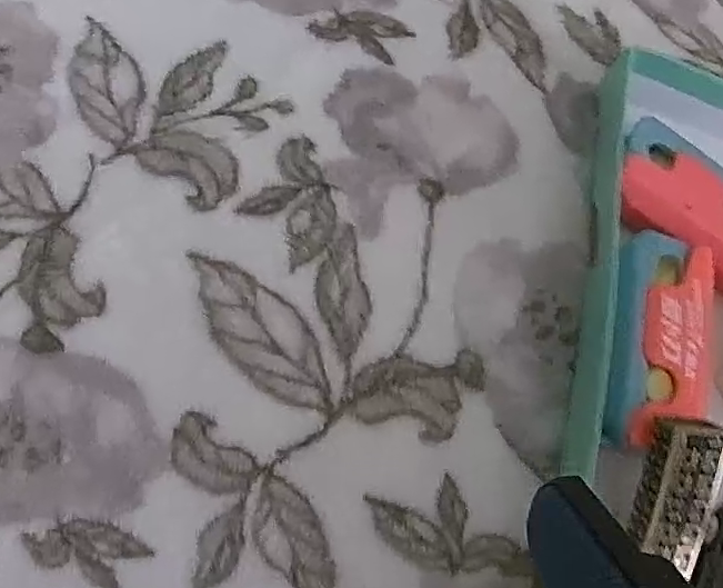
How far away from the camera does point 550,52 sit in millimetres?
250

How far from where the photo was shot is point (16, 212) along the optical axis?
20.1cm

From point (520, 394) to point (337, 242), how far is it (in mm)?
76

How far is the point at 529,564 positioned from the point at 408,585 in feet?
0.13

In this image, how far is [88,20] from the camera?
0.732 ft

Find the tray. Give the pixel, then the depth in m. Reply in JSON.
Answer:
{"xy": [595, 301], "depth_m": 0.206}

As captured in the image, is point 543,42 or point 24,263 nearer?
point 24,263

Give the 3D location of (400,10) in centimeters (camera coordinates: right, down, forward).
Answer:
(1.8, -10.7, 24.4)

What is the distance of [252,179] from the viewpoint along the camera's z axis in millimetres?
217

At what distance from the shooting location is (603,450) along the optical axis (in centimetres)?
21.0

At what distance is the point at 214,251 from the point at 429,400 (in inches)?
3.18

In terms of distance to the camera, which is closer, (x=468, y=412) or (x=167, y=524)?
(x=167, y=524)

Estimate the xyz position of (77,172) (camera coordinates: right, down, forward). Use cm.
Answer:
(-9.2, -4.0, 20.7)

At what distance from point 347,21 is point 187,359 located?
136mm

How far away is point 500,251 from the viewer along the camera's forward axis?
224 millimetres

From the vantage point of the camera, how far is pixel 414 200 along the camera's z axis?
224 mm

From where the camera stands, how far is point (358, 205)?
8.68 inches

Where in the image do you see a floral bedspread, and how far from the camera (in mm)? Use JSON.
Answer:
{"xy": [129, 190], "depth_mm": 209}
